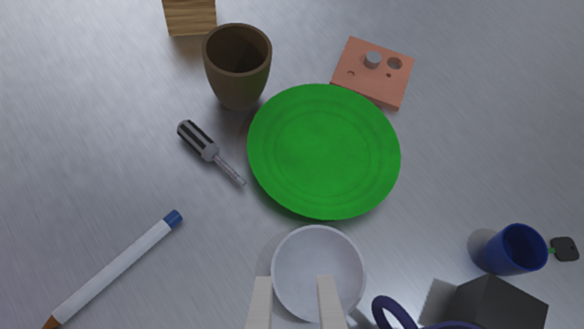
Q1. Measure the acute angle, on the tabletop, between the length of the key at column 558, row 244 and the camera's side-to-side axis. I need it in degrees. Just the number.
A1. 6

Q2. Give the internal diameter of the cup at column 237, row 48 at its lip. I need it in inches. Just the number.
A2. 2.4

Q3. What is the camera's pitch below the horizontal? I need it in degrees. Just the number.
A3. 62

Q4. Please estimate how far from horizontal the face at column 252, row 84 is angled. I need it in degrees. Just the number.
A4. 87

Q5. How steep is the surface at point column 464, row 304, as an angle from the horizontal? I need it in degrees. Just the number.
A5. 90

